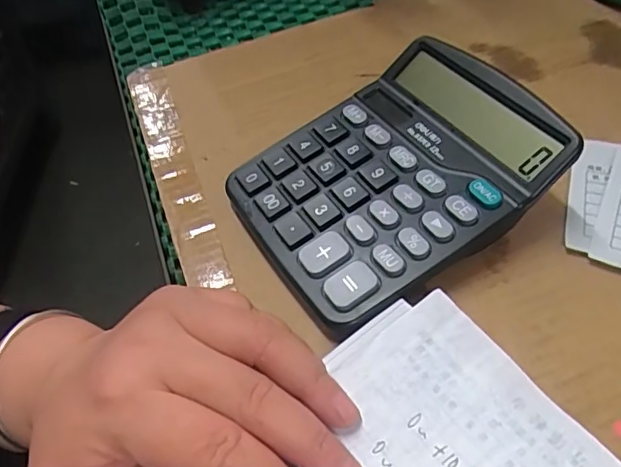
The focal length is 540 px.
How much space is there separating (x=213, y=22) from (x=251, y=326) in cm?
30.1

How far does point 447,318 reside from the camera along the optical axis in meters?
0.222

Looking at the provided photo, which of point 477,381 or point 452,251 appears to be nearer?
point 477,381

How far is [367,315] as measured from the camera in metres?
0.230

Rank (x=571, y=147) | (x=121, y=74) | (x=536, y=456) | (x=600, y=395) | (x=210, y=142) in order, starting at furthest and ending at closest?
(x=121, y=74) > (x=210, y=142) > (x=571, y=147) > (x=600, y=395) > (x=536, y=456)

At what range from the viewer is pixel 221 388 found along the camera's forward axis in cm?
18.3

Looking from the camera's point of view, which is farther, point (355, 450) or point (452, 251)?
point (452, 251)

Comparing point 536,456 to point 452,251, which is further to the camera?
point 452,251

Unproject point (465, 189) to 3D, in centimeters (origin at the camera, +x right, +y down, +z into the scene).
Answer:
(7.3, -2.1, 25.3)

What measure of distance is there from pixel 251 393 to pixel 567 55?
0.308 metres

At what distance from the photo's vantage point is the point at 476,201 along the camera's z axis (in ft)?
0.813

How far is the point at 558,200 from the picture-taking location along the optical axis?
277 mm

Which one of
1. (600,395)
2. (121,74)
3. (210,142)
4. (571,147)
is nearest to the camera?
(600,395)

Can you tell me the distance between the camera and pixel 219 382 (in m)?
0.185

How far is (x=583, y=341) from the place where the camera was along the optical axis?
0.747 ft

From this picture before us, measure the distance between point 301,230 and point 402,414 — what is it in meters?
0.097

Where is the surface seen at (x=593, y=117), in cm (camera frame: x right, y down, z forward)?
(16.5, -6.8, 31.5)

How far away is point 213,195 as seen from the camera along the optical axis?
299mm

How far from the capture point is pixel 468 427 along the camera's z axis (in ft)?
0.651

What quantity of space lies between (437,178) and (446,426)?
115 mm

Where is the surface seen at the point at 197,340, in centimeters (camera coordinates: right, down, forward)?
(-4.1, 3.9, 19.6)

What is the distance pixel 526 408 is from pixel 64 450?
0.165 metres

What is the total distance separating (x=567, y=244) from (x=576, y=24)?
0.205 metres
